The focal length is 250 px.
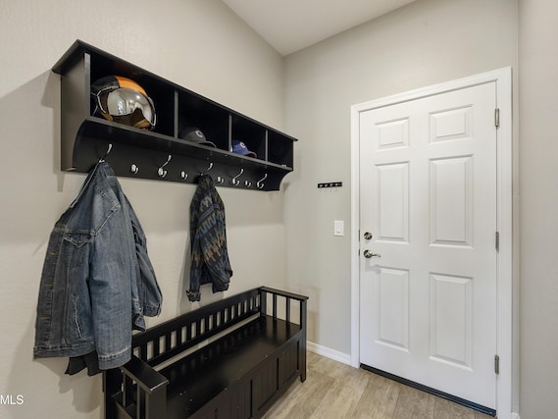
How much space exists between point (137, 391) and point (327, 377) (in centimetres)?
152

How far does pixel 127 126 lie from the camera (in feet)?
3.44

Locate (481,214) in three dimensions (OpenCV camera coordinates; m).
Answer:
(1.32, 0.03, 1.72)

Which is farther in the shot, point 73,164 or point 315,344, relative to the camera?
point 315,344

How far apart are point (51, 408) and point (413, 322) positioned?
217cm

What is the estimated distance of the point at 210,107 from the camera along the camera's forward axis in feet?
4.77

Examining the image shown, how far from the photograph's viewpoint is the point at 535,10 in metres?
1.33

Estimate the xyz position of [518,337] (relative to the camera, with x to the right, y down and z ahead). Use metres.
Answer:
(1.46, 0.78, 1.62)

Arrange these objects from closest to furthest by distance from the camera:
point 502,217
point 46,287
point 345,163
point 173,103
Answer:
1. point 46,287
2. point 173,103
3. point 502,217
4. point 345,163

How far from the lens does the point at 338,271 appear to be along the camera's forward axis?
7.39 feet

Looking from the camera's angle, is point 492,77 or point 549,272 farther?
point 492,77

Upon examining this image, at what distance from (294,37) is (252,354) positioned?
2.57m

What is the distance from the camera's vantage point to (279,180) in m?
2.24

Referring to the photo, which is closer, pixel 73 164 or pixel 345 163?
pixel 73 164

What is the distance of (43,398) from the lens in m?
1.00

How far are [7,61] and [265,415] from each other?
7.35ft

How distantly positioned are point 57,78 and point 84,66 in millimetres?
286

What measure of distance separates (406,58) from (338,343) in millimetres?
2398

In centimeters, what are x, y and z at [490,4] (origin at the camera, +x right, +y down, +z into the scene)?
(136, -132, 169)

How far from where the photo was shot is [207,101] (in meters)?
1.37

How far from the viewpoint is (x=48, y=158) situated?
3.36 feet

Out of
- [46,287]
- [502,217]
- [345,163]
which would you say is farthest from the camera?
[345,163]

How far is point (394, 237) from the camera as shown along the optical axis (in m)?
2.02
